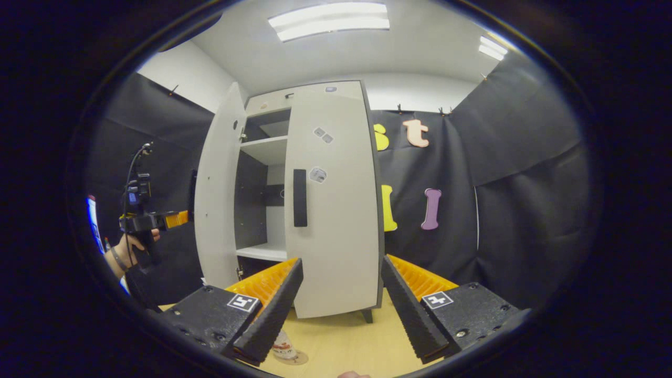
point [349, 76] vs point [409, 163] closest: point [409, 163]
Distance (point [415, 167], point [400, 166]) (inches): 4.1
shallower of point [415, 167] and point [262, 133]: point [262, 133]
